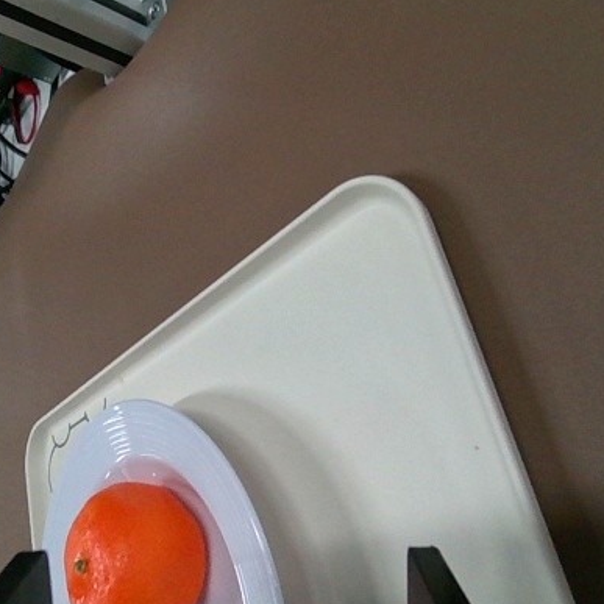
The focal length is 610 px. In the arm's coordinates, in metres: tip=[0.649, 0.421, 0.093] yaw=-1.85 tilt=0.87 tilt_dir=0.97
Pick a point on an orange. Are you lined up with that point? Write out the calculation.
Orange: at (138, 557)
Going straight down, the gripper lands at: (425, 517)
Error right in the image ≈ -0.123 m
Error up in the image ≈ -0.026 m
Image right, in the arm's axes = (cos(yaw), sin(yaw)) = (cos(-1.85), sin(-1.85)) = (-0.276, -0.961)
Image up, in the arm's axes = (-sin(yaw), cos(yaw)) = (0.961, -0.276)
Move = error right * image right + error up * image up = -0.123 * (-0.276, -0.961) + (-0.026) * (0.961, -0.276) = (0.009, 0.125) m
Target = tip + move = (0.649, 0.421) + (0.009, 0.125) = (0.658, 0.546) m
Distance to move = sqrt(0.009^2 + 0.125^2) = 0.125 m
Lined up (within 0.02 m)? 0.125 >= 0.02, so no
